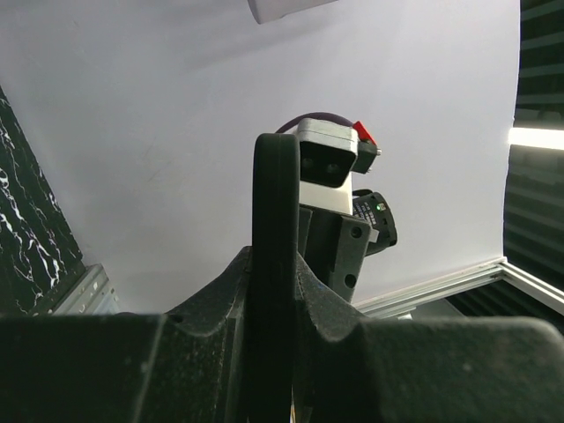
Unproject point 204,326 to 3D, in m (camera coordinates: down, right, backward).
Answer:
(0.022, -0.014, -0.068)

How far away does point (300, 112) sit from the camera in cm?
67.3

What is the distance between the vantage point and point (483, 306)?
3.109m

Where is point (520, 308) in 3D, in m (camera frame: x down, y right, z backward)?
(0.744, 1.928, -2.684)

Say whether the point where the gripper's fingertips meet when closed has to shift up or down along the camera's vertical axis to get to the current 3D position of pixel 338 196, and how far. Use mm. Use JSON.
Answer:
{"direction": "up", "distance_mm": 31}

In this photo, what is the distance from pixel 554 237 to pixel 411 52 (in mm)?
2204

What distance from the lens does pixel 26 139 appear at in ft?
2.036

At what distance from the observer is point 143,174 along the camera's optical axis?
2.241ft

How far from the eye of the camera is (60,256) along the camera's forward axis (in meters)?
0.617

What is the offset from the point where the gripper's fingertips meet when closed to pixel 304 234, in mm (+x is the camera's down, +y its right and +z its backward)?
(-5, 21, -79)

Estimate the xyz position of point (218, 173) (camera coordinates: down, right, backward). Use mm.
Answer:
(-83, -114, -699)

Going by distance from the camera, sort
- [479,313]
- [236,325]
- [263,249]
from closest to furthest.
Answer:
[236,325], [263,249], [479,313]

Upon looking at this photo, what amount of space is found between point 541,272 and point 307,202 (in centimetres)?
281.4

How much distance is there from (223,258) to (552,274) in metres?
2.503

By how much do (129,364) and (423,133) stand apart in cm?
77.3

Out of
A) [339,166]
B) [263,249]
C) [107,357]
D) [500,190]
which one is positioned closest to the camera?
[107,357]

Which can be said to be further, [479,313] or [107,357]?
[479,313]

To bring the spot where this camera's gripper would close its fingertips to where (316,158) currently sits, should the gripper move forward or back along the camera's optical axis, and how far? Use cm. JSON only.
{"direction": "forward", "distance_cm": 8.9}

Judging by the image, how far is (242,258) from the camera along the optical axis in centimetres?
12.6

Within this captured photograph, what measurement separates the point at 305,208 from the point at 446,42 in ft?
1.994

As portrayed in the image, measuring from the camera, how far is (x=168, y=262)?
75.8cm

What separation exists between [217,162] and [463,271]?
0.661 meters

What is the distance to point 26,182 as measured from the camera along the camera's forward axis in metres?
0.583

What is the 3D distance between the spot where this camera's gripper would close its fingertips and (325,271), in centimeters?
9.2

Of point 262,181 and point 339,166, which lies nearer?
point 262,181

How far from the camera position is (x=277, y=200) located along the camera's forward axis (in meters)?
0.099
